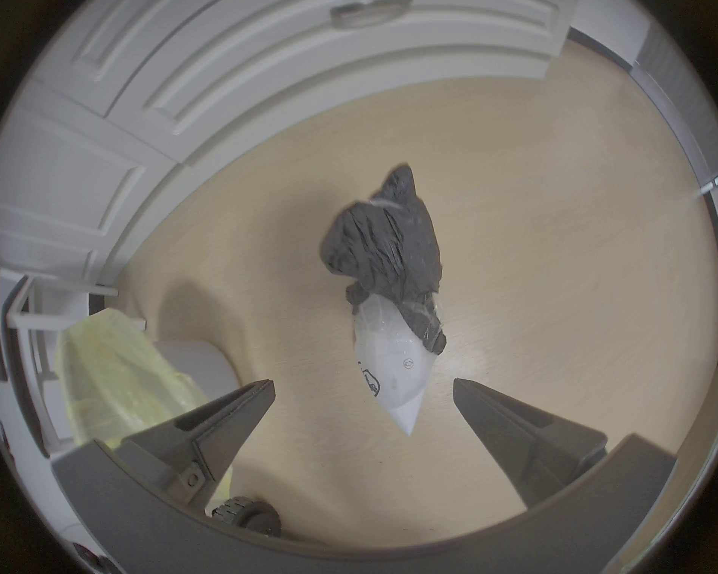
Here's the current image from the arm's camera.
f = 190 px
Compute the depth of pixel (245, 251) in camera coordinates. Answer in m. 0.282m
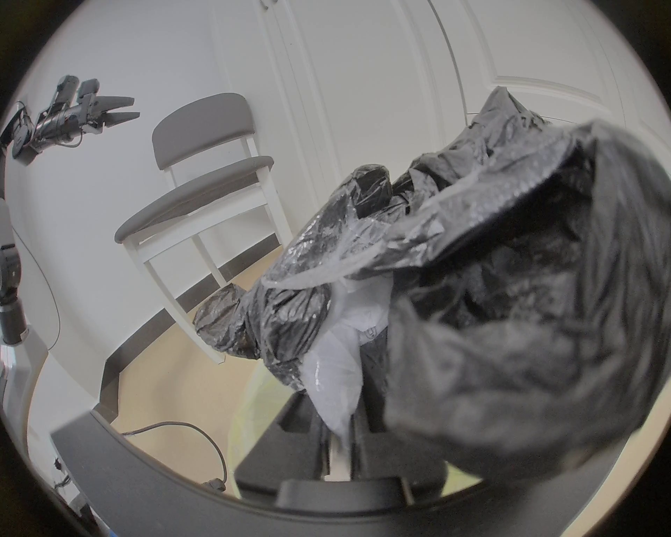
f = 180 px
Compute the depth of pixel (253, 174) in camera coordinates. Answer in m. 0.319m
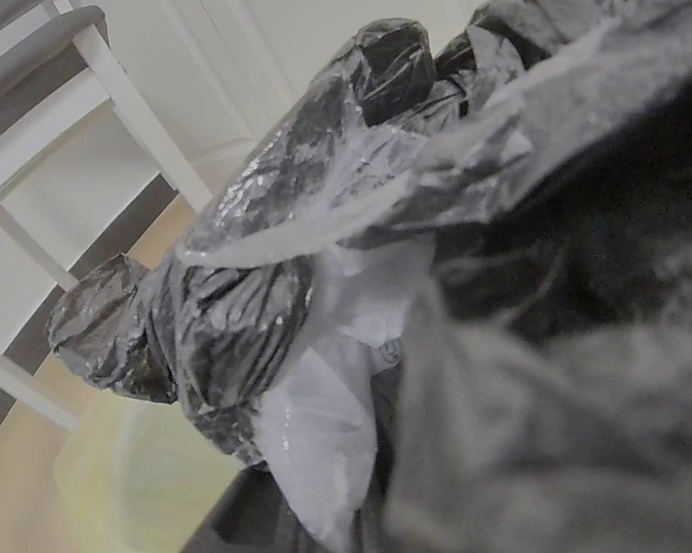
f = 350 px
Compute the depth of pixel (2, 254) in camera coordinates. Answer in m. 0.611m
